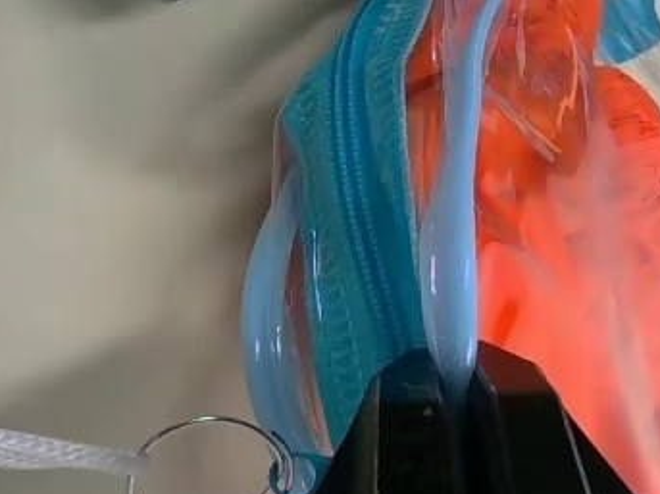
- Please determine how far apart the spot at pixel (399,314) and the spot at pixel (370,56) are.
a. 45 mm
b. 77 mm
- a. 45 mm
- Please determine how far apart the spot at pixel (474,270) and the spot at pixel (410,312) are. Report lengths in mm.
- 10 mm.
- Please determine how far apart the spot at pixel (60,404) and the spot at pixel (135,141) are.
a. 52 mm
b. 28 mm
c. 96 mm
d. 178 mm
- a. 52 mm
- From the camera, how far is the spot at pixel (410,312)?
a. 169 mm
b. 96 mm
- b. 96 mm
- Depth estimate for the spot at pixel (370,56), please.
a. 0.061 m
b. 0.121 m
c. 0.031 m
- b. 0.121 m
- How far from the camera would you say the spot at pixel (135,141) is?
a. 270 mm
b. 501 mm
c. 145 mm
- c. 145 mm
